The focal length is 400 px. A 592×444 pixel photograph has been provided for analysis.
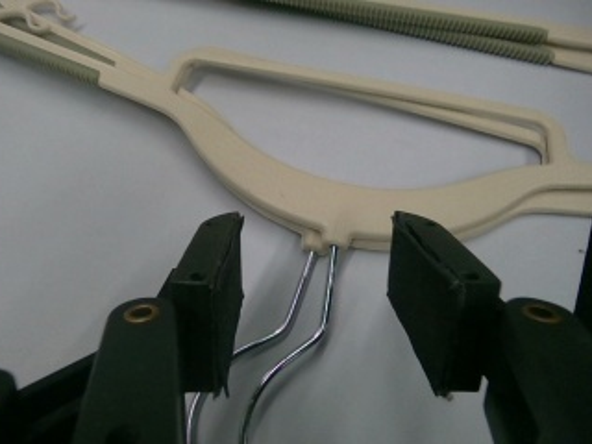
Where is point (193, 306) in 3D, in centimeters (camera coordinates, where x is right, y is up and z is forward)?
(-1.9, -1.5, 7.2)

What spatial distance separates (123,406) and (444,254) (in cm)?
6.2

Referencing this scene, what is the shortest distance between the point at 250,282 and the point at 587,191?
0.406 ft

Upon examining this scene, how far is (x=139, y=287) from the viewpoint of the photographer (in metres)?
0.124

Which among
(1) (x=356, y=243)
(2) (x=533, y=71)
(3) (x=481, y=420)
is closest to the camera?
(3) (x=481, y=420)

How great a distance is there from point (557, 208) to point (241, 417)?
126mm

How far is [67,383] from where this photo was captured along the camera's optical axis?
0.064 m

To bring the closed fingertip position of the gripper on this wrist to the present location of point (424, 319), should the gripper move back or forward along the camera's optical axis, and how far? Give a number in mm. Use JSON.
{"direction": "back", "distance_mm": 34}

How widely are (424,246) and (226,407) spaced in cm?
7.0

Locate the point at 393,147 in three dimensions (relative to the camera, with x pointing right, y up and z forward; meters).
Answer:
(0.037, 0.029, 0.156)

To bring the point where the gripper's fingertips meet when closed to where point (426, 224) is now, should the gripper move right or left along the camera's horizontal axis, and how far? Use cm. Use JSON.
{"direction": "right", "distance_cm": 2.6}

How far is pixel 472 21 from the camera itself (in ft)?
0.609

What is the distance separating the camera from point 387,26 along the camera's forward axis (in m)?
0.189

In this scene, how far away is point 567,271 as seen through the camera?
0.135 m

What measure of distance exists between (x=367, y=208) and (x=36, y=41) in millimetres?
154

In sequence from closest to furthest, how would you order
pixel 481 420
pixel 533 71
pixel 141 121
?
pixel 481 420 → pixel 141 121 → pixel 533 71

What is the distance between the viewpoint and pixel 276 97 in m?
0.166

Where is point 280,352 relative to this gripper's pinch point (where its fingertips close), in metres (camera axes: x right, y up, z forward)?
(-0.009, -0.031, 0.004)

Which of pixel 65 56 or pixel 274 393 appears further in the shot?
pixel 65 56

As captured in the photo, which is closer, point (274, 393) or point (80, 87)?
point (274, 393)

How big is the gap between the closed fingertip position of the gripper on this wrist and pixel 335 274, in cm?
2.1

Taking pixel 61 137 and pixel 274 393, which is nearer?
pixel 274 393

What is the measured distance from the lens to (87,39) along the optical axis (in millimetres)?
170

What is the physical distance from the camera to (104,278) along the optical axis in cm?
12.5

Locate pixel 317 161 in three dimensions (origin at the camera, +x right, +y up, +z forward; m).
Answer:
(0.008, 0.022, 0.151)

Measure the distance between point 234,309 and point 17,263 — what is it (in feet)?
0.280

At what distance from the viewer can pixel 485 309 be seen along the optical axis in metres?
0.069
